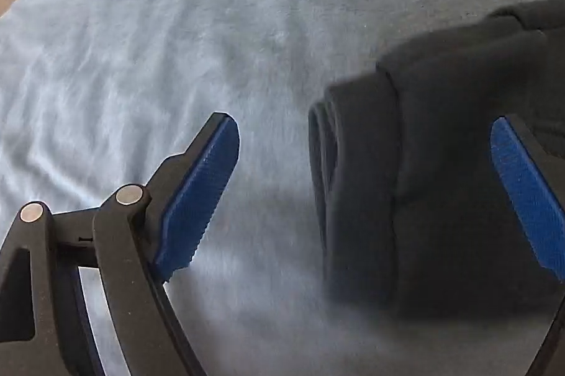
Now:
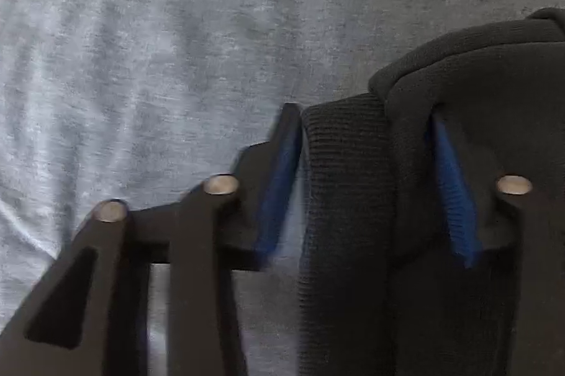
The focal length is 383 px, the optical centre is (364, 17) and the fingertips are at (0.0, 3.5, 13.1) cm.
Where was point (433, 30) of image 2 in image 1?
[399, 35]
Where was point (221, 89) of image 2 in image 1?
[254, 85]
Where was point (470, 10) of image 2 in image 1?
[426, 21]
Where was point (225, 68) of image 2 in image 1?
[256, 72]
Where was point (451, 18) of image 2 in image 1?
[413, 27]
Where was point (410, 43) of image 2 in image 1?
[382, 45]
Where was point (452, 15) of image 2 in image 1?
[414, 24]
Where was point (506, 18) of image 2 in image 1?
[454, 21]
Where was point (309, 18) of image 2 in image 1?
[314, 37]
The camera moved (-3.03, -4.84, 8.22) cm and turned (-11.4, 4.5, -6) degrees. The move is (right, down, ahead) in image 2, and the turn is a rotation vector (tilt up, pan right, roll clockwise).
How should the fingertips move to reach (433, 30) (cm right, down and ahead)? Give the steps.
Match in image 1: (399, 35)
Lens distortion: small
Corrected for the turn = (399, 35) rotated by (11.4, -4.5, 6) degrees = (371, -39)
Parallax in y = -39 − 30 = -69 px
Pixels from centre = -39 − 17 = -56 px
Depth = (focal length × move down − pixels from centre × move ahead) / parallax = (383 × (-4.84) − (-56) × 8.22) / (-69) = (-1853.72 − (-460.32)) / (-69) = -1393.4 / (-69) = 20.2 cm
Right of the camera = (x − centre x) × depth / focal length = (433 − 364) × 20.2 / 383 = 3.6 cm
Down from the camera = (y − centre y) × depth / focal length = (30 − 17) × 20.2 / 383 = 0.7 cm
From the fingertips = (right, down, depth) − fingertips = (3.6, 0.7, 20.2) − (0.0, 3.5, 13.1) = (3.6, -2.8, 7.1) cm
Would closing now pinch that exact spot? no
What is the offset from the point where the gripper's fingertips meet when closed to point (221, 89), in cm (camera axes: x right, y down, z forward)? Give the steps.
Match in image 1: (254, 85)
Lens distortion: small
Corrected for the turn = (254, 85) rotated by (11.4, -4.5, 6) degrees = (220, -5)
Parallax in y = -5 − 89 = -94 px
Pixels from centre = -5 − 17 = -22 px
Depth = (focal length × move down − pixels from centre × move ahead) / parallax = (383 × (-4.84) − (-22) × 8.22) / (-94) = (-1853.72 − (-180.84)) / (-94) = -1672.88 / (-94) = 17.8 cm
Right of the camera ≈ -7.0 cm
Down from the camera ≈ 3.6 cm
From the fingertips = (right, down, depth) − fingertips = (-7.0, 3.6, 17.8) − (0.0, 3.5, 13.1) = (-7.0, 0.1, 4.7) cm
Would closing now pinch that exact spot? no
